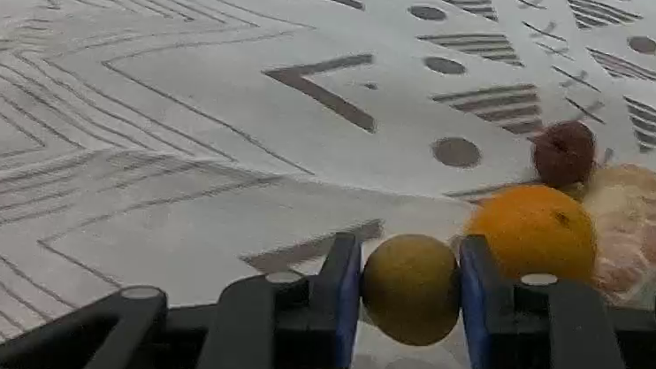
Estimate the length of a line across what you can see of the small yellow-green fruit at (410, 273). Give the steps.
True size: about 2.3 cm
Edges: (410, 234), (410, 344)
Size in pixels = 344 - 234 = 110 px
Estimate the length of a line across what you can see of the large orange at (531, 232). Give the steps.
True size: about 3.7 cm
Edges: (466, 230), (593, 235)
Size in pixels = sqrt((593 - 466)^2 + (235 - 230)^2) = 127 px
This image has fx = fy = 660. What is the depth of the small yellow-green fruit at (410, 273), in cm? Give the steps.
Depth = focal length * true size / size in pixels = 660 * 2.3 / 110 = 13.8 cm
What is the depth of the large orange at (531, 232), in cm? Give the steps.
Depth = focal length * true size / size in pixels = 660 * 3.7 / 127 = 19.2 cm
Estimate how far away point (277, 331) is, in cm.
8.8
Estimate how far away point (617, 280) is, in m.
0.20
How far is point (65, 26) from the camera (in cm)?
24.6
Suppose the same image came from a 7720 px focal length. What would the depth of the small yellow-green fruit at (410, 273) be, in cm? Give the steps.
Depth = focal length * true size / size in pixels = 7720 * 2.3 / 110 = 161.4 cm
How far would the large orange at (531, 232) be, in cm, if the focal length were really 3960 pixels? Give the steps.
Depth = focal length * true size / size in pixels = 3960 * 3.7 / 127 = 115.4 cm
